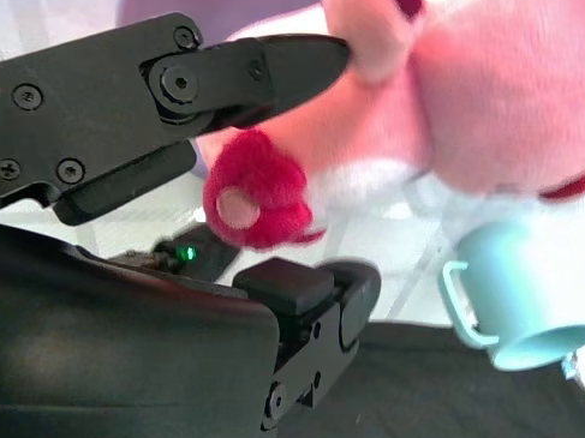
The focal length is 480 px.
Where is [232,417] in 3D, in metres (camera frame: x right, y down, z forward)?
(-0.010, 0.033, 0.079)

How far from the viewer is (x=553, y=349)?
0.373 m

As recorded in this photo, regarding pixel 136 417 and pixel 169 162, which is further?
pixel 169 162

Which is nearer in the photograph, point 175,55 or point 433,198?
point 175,55

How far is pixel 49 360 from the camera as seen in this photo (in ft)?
0.184

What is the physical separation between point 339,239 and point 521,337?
0.150 meters

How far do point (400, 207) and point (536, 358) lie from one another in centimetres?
16.3

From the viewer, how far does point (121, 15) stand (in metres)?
0.207

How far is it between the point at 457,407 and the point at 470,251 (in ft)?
1.647

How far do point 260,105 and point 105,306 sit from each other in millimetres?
47

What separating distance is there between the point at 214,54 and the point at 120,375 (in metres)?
0.056

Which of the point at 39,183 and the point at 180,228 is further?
the point at 180,228

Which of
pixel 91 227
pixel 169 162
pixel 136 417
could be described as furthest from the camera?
pixel 91 227

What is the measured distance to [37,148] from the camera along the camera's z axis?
0.226 ft

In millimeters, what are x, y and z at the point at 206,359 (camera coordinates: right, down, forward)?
(-13, 21, 73)

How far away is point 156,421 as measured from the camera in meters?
0.066

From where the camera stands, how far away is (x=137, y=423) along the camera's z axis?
0.064 m

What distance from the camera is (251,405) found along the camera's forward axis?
83mm

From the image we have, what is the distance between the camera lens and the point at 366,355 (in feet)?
2.611

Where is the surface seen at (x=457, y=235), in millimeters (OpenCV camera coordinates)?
(140, 14, 405)

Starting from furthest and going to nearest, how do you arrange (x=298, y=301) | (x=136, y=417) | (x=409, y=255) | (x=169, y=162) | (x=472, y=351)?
(x=472, y=351) → (x=409, y=255) → (x=298, y=301) → (x=169, y=162) → (x=136, y=417)

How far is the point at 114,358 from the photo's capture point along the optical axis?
61 millimetres

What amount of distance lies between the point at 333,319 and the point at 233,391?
4.8 cm
